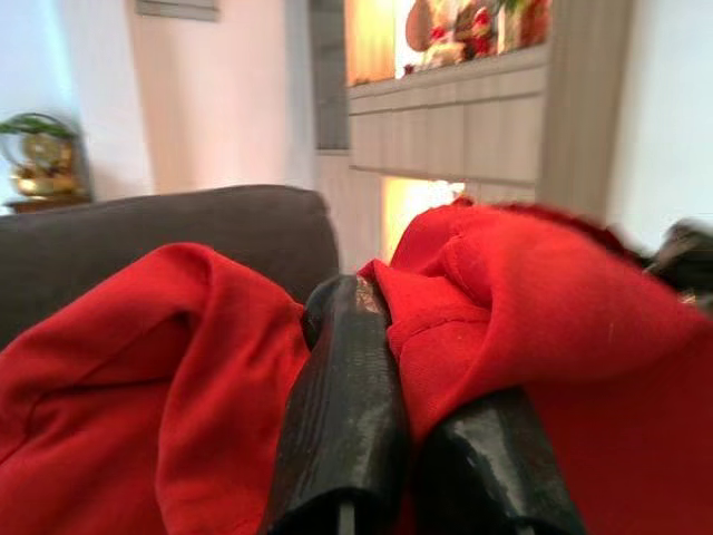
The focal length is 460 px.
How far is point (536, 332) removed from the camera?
6.1 cm

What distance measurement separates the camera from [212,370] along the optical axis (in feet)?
0.289

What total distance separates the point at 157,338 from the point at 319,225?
29.21 inches

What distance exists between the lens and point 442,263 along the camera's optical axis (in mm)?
83

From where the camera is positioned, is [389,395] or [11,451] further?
[11,451]

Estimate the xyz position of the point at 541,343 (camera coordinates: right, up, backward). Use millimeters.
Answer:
(24, -11, -60)

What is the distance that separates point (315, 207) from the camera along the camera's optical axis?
0.840 m

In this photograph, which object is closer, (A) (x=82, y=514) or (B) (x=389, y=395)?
(B) (x=389, y=395)

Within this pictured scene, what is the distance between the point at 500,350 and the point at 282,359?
0.050 meters

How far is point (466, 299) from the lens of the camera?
0.235 ft

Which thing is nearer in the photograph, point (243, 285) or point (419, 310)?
point (419, 310)

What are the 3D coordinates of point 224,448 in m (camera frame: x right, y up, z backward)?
(-0.024, -0.033, -0.081)

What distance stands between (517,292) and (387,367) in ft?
0.071

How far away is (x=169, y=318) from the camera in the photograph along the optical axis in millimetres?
91

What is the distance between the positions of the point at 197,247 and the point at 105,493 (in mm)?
51

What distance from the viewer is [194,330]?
92 millimetres

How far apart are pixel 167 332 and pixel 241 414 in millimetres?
24

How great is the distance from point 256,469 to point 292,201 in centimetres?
75.5

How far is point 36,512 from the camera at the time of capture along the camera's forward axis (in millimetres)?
83

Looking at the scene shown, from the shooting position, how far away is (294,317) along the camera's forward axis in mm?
101

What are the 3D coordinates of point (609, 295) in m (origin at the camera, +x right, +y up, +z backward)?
(0.036, -0.005, -0.066)
